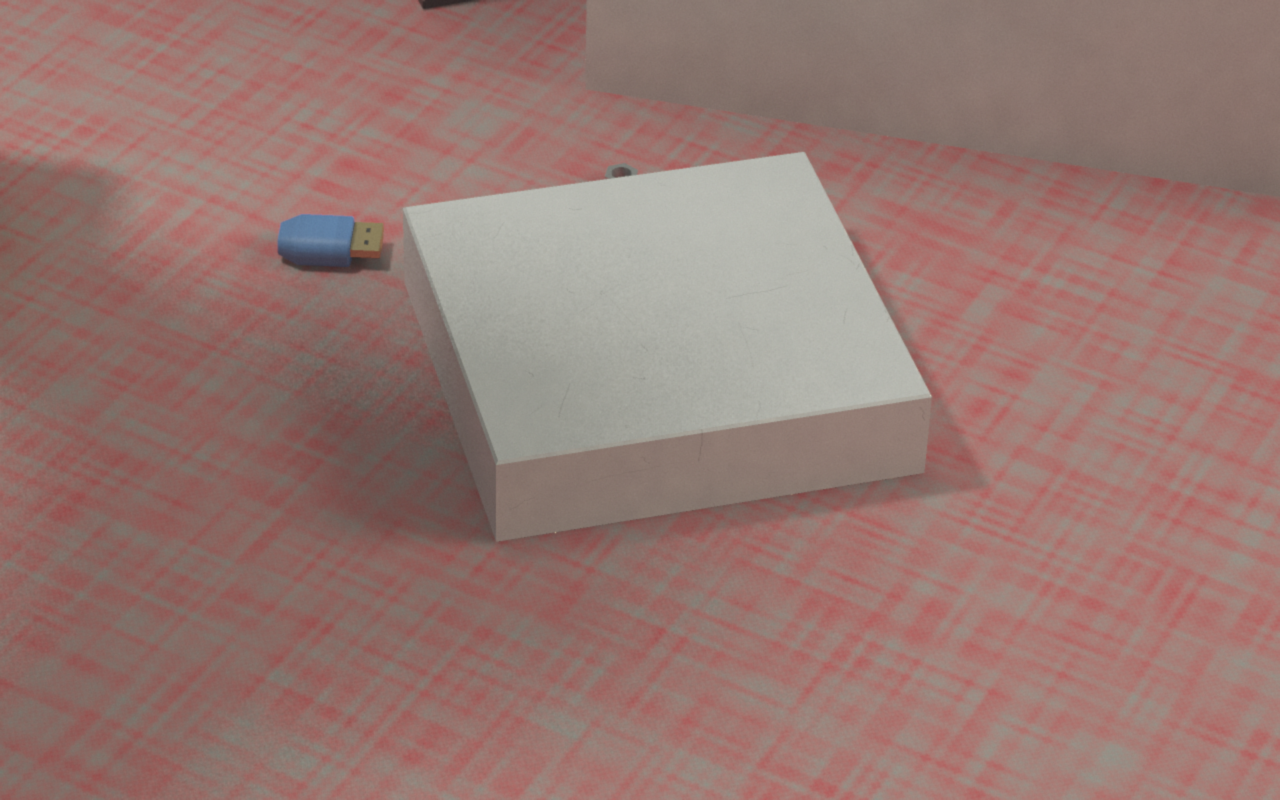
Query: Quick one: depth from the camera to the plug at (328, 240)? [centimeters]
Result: 106.1
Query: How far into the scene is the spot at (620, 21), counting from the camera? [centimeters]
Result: 112.3
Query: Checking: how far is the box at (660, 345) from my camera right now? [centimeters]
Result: 99.5
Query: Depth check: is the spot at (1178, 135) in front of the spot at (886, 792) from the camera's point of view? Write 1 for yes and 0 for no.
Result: 0
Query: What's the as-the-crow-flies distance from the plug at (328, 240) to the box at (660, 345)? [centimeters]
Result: 12.4
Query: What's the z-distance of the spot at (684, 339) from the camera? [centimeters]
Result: 99.7
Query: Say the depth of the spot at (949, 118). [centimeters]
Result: 111.7
